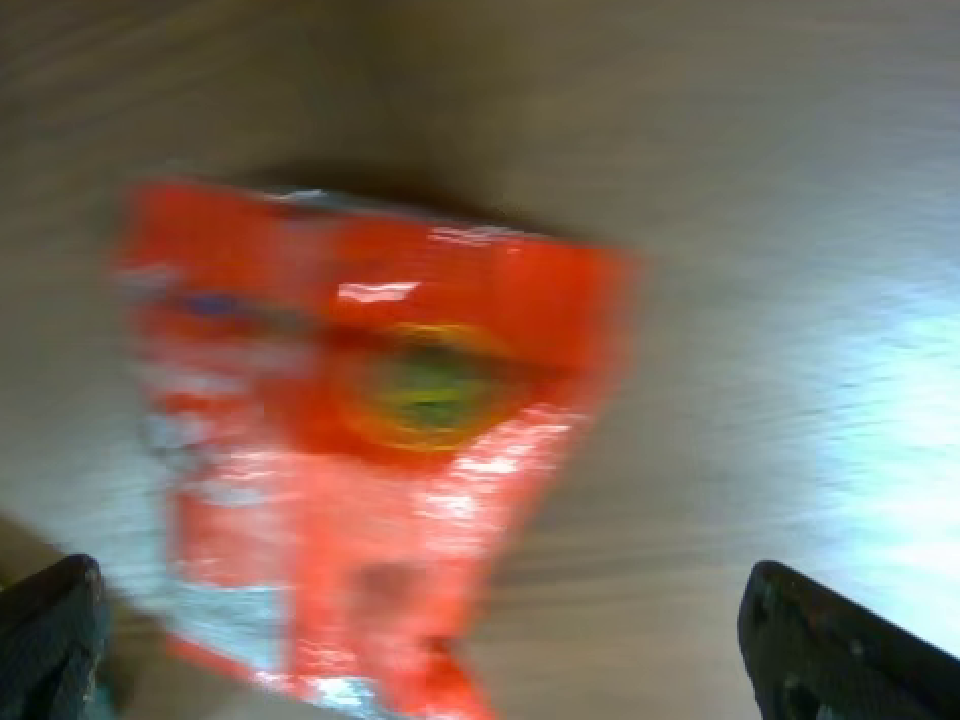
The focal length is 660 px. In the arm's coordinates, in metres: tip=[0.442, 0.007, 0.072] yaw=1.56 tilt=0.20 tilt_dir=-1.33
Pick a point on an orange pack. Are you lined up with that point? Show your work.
Orange pack: at (378, 343)
Where the gripper would land: (464, 419)
Gap right in the image ≈ -0.020 m
Gap up in the image ≈ 0.012 m
Image right, in the arm's axes = (cos(yaw), sin(yaw)) = (cos(1.56), sin(1.56)) = (0.011, 1.000)
Image up, in the arm's axes = (-sin(yaw), cos(yaw)) = (-1.000, 0.011)
Move = gap right × image right + gap up × image up = -0.020 × (0.011, 1.000) + 0.012 × (-1.000, 0.011) = (-0.012, -0.020) m
Target = tip + move = (0.442, 0.007) + (-0.012, -0.020) = (0.430, -0.013) m
Length of the move = √((-0.012)² + (-0.020)²) = 0.023 m
Lined up (within 0.02 m)? 0.023 ≥ 0.02, so no
